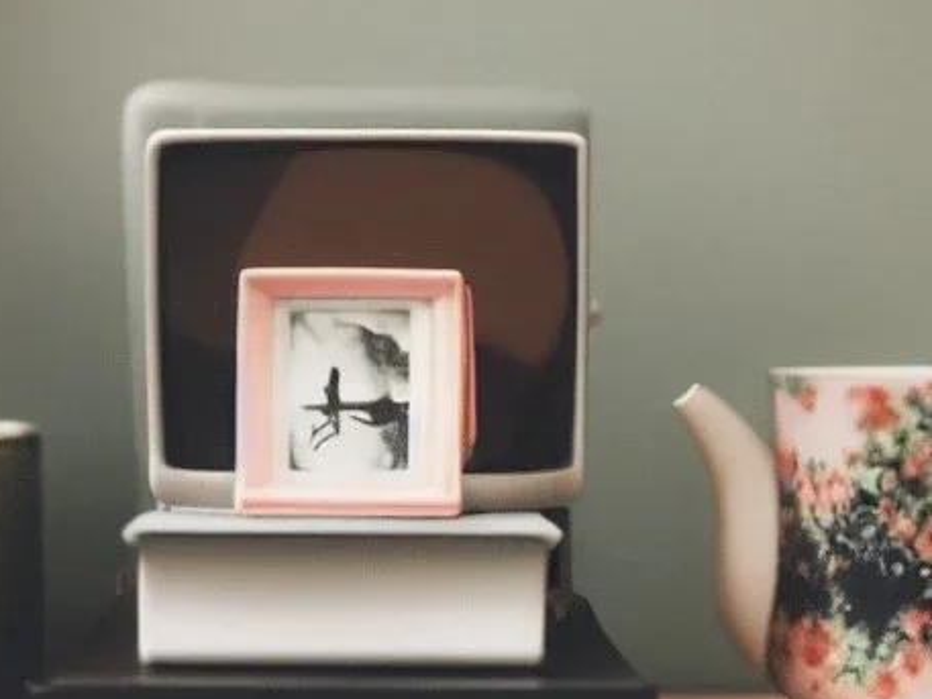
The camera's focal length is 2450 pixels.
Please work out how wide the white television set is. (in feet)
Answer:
0.8ft.
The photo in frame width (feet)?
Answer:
0.4ft.
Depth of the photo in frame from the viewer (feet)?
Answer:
4.0ft.
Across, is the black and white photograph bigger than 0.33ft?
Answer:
No.
